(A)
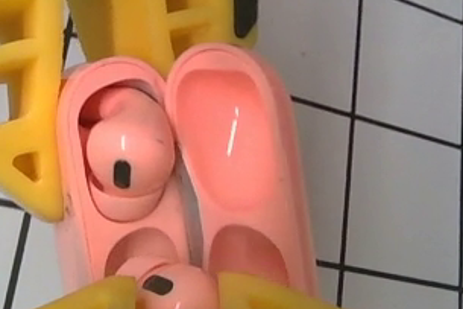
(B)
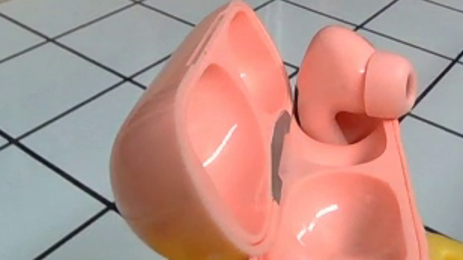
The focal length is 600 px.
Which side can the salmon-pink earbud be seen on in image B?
right
